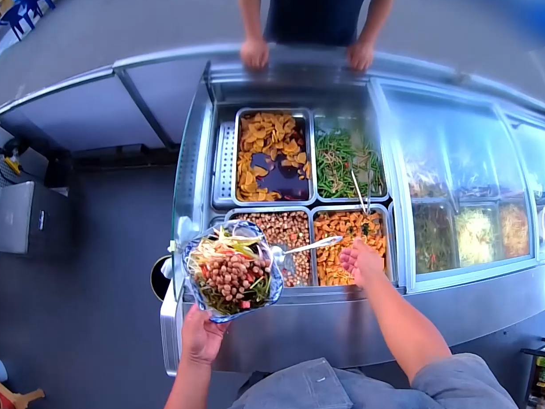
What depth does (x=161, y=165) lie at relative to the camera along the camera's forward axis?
1670mm

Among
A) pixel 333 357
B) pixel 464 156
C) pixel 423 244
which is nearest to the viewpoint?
pixel 333 357

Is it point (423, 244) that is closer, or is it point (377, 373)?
point (377, 373)

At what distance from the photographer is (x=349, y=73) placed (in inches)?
37.39

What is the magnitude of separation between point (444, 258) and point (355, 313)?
46.7 cm

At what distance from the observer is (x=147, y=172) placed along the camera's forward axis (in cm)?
161.1

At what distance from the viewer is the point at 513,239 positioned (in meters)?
0.899

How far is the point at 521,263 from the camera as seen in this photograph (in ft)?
2.211

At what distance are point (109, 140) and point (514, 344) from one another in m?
3.396

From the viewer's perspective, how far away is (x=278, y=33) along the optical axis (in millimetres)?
810

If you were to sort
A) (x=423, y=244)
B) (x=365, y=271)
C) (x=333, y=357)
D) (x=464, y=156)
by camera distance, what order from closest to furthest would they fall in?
(x=365, y=271) → (x=333, y=357) → (x=423, y=244) → (x=464, y=156)

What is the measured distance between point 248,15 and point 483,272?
3.785ft

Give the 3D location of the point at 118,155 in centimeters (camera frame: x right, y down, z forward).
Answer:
(-106.2, -32.9, 162.4)

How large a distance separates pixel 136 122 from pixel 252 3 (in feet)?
3.717

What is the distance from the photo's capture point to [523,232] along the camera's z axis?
2.865ft

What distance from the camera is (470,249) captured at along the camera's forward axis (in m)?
0.884

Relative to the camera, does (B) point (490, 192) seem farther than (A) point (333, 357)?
Yes

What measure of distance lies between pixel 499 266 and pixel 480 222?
0.304 meters

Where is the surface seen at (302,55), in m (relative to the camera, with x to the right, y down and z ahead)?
(0.099, -0.571, 0.928)

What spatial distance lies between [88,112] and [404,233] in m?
1.934

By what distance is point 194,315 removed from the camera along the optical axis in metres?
0.493

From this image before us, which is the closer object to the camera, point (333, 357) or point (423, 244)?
point (333, 357)

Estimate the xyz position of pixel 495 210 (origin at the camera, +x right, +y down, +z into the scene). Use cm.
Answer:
(98.4, 2.3, 91.0)
